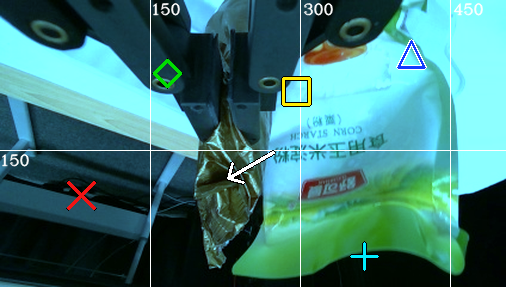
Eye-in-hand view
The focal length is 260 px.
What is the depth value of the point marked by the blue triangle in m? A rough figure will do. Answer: 0.17
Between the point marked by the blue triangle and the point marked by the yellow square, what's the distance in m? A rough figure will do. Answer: 0.08
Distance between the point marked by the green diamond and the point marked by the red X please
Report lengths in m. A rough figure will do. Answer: 2.13
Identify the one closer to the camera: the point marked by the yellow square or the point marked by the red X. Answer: point marked by the yellow square
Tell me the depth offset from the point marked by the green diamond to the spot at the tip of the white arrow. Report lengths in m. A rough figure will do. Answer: 0.04
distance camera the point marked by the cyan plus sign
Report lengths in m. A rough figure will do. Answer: 1.28
